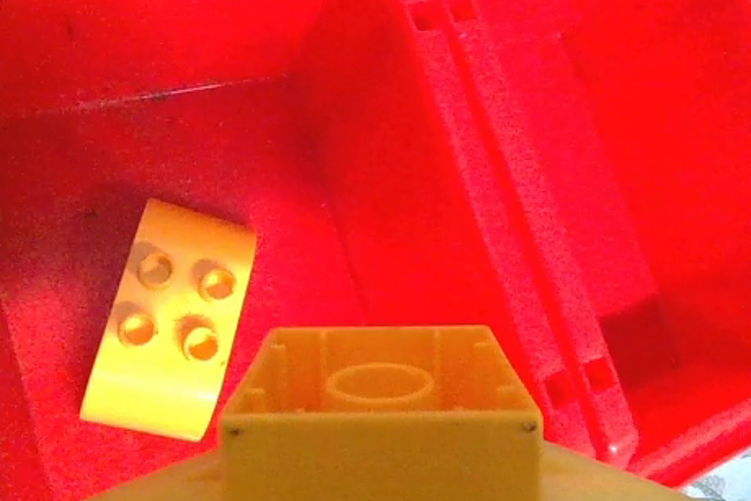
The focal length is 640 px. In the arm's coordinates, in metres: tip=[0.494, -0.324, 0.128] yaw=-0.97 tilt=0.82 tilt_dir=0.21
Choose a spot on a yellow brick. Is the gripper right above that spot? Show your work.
Yellow brick: at (376, 474)
Spot straight below the gripper: (252, 453)
Error right in the image ≈ -0.016 m (measured parallel to the ground, though from here the point appears right of the landing spot)
Error up in the image ≈ 0.002 m
Image right, in the arm's axes = (cos(yaw), sin(yaw)) = (cos(-0.97), sin(-0.97)) = (0.565, -0.825)
Image up, in the arm's axes = (-sin(yaw), cos(yaw)) = (0.825, 0.565)
Move = error right * image right + error up * image up = -0.016 * (0.565, -0.825) + 0.002 * (0.825, 0.565) = (-0.007, 0.014) m
New position = tip + move = (0.494, -0.324) + (-0.007, 0.014) = (0.487, -0.310) m
Distance to move = sqrt((-0.007)^2 + 0.014^2) = 0.016 m
Lined up (within 0.02 m)? 0.016 < 0.02, so yes
